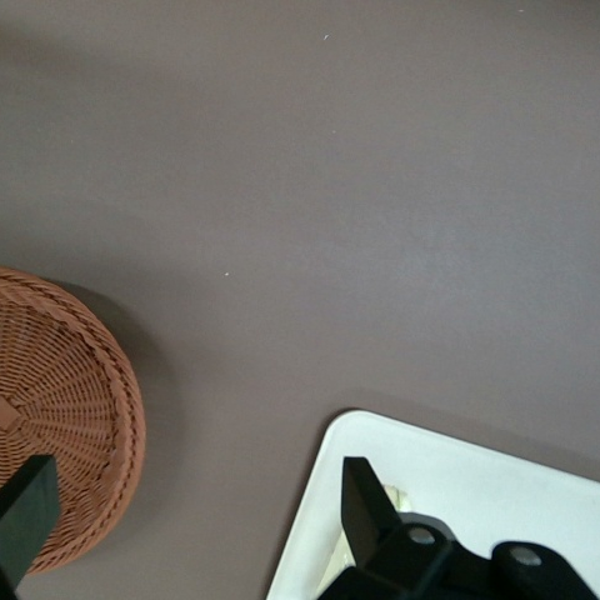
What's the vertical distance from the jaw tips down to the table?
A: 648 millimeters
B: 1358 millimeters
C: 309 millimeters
C: 309 millimeters

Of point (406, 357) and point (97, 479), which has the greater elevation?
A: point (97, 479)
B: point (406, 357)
A: point (97, 479)

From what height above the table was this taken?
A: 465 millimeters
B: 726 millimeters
A: 465 millimeters

